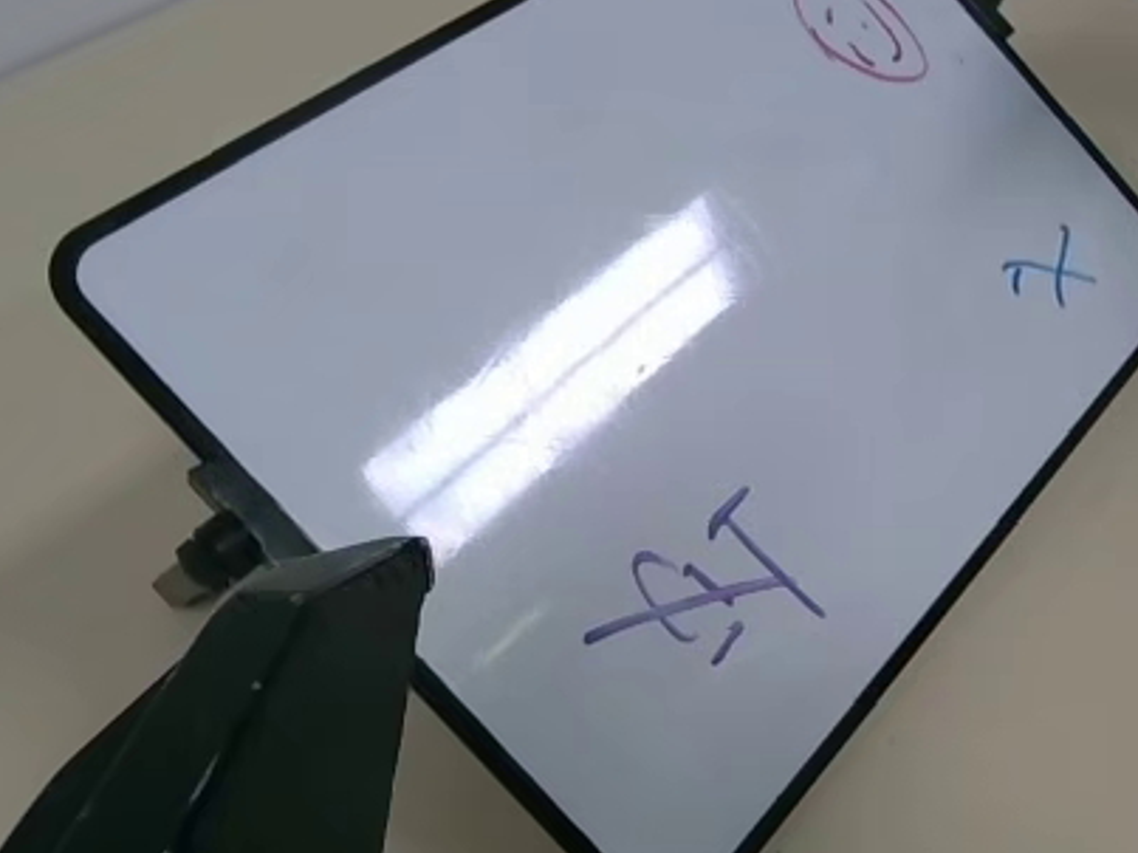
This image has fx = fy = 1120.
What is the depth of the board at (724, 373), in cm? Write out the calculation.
Physical size ~ 20.6 cm
Endpoints: (418, 44), (943, 608)
Size in pixels = sqrt((943 - 418)**2 + (608 - 44)**2) = 771 px
Distance = focal length * physical size / size in pixels = 1120 * 20.6 / 771 = 29.9 cm
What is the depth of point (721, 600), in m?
0.276
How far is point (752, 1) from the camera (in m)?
0.346
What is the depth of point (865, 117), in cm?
35.2
